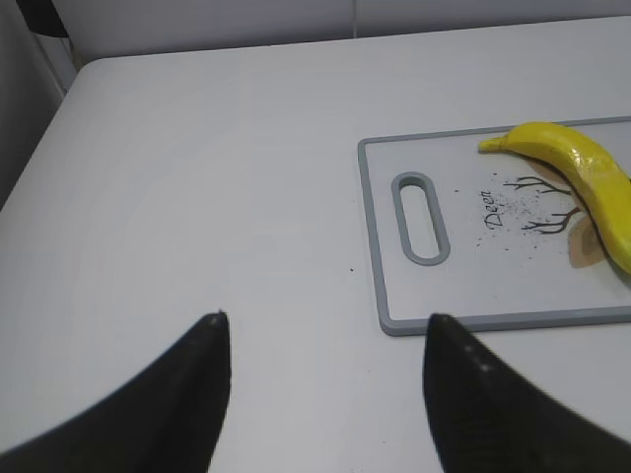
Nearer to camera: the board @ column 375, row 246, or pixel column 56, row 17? the board @ column 375, row 246
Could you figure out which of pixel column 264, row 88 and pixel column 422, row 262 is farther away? pixel column 264, row 88
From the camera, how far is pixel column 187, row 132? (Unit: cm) around 55.3 centimeters
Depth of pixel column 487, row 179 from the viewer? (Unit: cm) around 46.2 centimeters
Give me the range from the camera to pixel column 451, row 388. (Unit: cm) around 11.1 centimeters
